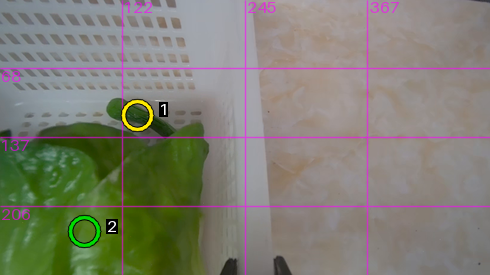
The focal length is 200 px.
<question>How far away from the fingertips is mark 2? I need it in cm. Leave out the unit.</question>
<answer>6.8</answer>
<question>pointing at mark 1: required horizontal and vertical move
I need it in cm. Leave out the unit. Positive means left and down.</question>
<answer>[10.7, -3.3]</answer>
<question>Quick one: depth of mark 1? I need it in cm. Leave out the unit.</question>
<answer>18.8</answer>
